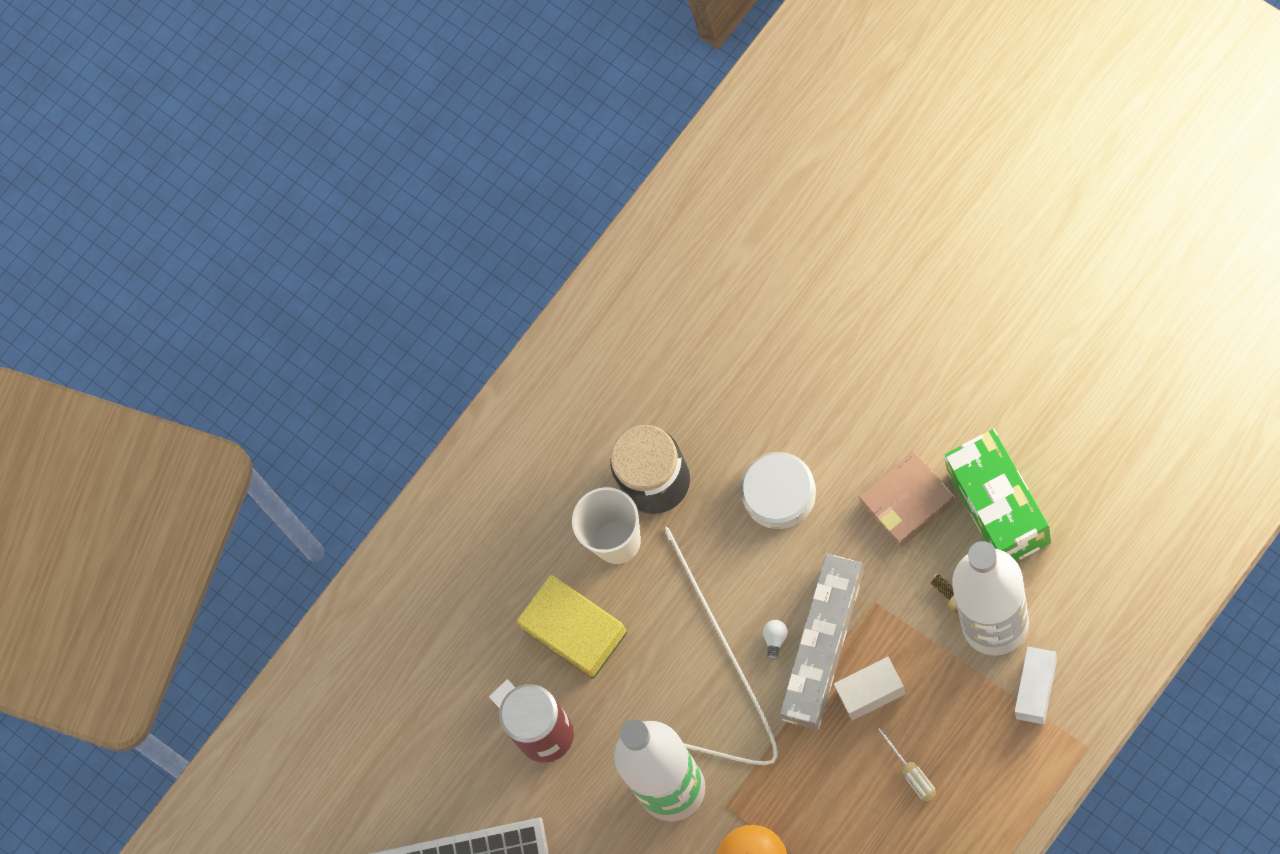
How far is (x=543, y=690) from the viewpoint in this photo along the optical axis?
151.54 inches

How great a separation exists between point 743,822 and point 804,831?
0.070 m

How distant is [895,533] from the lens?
3941 millimetres

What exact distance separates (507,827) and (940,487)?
62.5 centimetres

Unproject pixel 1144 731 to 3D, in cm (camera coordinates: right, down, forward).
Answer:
(69.9, 42.2, 480.0)

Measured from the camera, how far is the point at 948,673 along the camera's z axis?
3.911m

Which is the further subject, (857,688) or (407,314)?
(407,314)

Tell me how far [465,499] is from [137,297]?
1.307m

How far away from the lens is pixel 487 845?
12.850ft

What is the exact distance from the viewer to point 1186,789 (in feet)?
15.645

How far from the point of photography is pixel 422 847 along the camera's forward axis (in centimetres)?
392.7

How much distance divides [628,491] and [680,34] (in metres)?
1.430

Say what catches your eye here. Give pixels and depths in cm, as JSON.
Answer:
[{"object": "jar", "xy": [650, 468], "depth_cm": 392.4}, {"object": "bulb", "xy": [774, 637], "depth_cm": 392.8}]

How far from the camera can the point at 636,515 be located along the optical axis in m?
3.919

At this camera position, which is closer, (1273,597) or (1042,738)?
(1042,738)

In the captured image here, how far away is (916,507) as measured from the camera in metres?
3.946

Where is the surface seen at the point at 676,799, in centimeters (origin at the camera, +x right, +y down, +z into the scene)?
(4.0, 41.0, 380.9)
